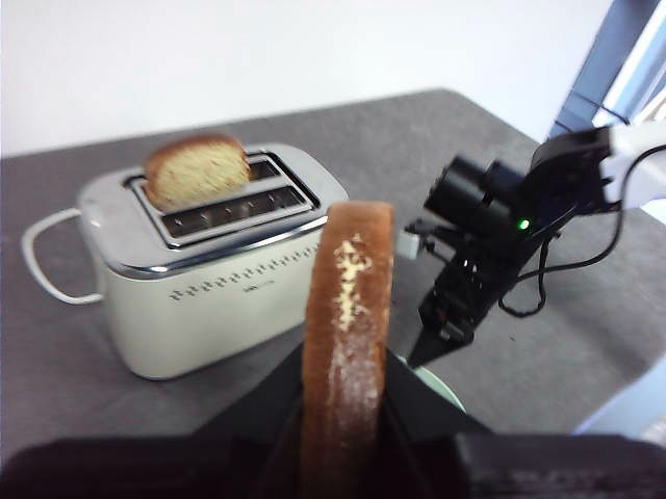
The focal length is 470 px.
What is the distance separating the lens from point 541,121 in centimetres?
169.5

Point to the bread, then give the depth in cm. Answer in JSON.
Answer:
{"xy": [349, 343], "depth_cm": 8.8}

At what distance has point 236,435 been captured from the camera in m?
0.078

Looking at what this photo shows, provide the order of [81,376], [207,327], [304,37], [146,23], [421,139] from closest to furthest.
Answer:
[207,327] < [81,376] < [146,23] < [304,37] < [421,139]

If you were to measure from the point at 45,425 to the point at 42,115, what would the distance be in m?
0.504

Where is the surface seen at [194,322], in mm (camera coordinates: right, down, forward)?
(-140, 69, 452)

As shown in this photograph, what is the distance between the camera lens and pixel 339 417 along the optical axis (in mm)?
88

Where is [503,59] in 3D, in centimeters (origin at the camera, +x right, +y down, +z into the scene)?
(45.1, -53.1, 132.1)

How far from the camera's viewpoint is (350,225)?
0.315 ft

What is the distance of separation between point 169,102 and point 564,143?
685 mm

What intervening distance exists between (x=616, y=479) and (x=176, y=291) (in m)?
0.400

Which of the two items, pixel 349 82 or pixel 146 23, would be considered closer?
pixel 146 23

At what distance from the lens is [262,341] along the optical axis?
0.547 m

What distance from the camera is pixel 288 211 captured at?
0.467 meters

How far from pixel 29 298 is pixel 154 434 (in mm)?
238

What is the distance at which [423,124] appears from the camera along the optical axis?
1.055m

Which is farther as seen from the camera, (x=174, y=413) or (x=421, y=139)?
(x=421, y=139)

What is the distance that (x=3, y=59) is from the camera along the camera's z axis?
659mm
